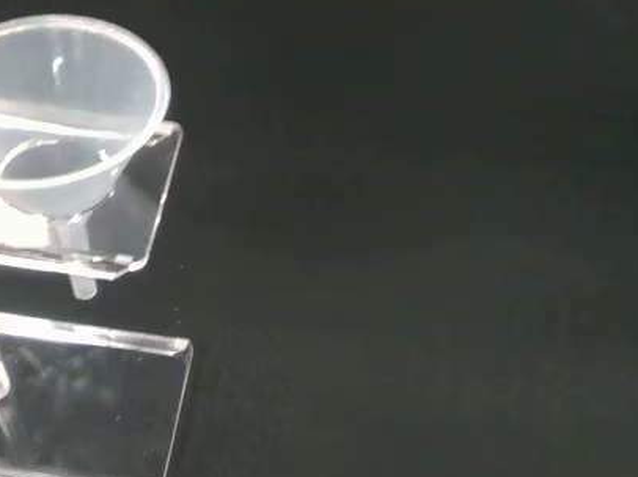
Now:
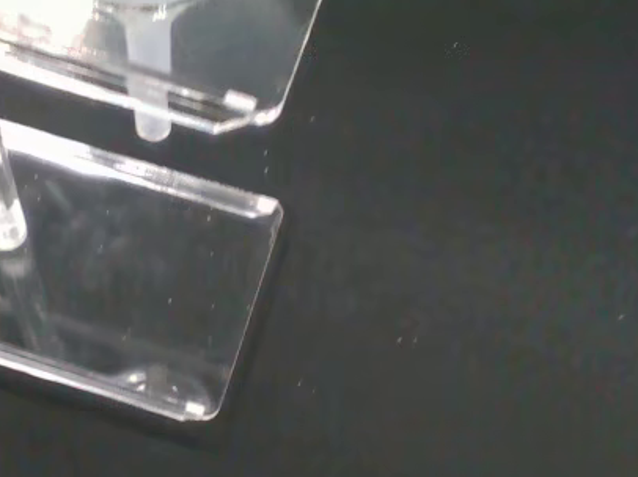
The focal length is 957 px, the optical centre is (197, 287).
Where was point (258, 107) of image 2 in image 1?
[133, 260]
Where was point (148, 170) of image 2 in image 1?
[93, 331]
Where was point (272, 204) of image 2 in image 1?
[185, 343]
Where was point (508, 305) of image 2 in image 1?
[360, 392]
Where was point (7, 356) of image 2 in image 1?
[2, 476]
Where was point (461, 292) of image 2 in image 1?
[326, 388]
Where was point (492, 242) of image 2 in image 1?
[344, 350]
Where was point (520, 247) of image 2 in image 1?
[365, 351]
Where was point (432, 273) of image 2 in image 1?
[305, 377]
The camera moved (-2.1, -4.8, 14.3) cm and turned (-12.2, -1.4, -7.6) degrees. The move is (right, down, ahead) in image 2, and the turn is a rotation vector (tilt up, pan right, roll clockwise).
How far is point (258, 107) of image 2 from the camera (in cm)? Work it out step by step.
In image 1: (133, 260)
Lens distortion: small
With the camera's turn undone = (133, 260) rotated by (12.2, 1.4, 7.6) degrees = (173, 45)
Disparity in x = 173 - 258 = -85 px
Pixels from centre = 173 - 197 = -24 px
Depth = (focal length * move right - pixels from centre * move ahead) / disparity = (957 * (-2.1) - (-24) * 14.3) / (-85) = (-2009.7 - (-343.2)) / (-85) = -1666.5 / (-85) = 19.6 cm
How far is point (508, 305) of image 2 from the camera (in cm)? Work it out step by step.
In image 1: (360, 392)
Lens distortion: small
With the camera's turn undone = (360, 392) rotated by (12.2, 1.4, 7.6) degrees = (382, 210)
Disparity in x = 382 - 508 = -126 px
Pixels from centre = 382 - 197 = 185 px
Depth = (focal length * move right - pixels from centre * move ahead) / disparity = (957 * (-2.1) - 185 * 14.3) / (-126) = (-2009.7 - 2645.5) / (-126) = -4655.2 / (-126) = 36.9 cm
